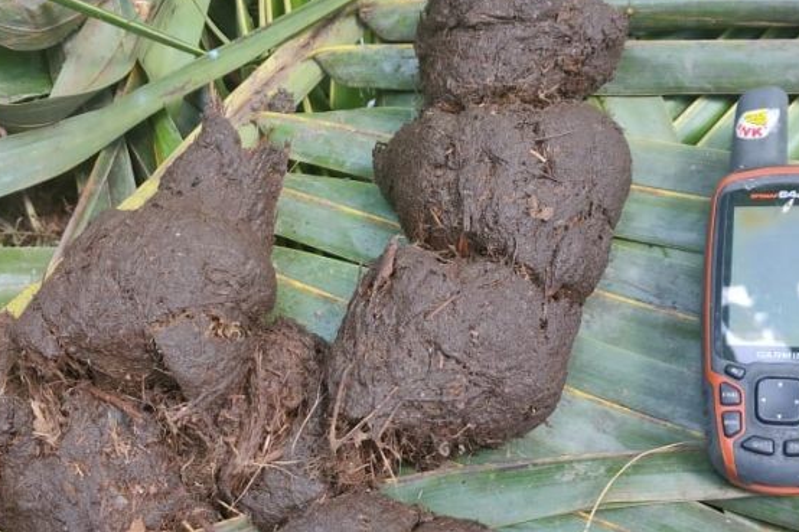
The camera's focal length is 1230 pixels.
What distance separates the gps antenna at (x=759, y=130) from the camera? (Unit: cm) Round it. 49 cm
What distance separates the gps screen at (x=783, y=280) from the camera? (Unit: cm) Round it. 48 cm
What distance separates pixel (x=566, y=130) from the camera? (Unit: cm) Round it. 49 cm
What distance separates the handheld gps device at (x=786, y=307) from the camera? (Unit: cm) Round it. 48 cm
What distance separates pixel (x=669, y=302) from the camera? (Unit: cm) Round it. 50 cm
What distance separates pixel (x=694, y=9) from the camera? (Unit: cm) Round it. 52 cm
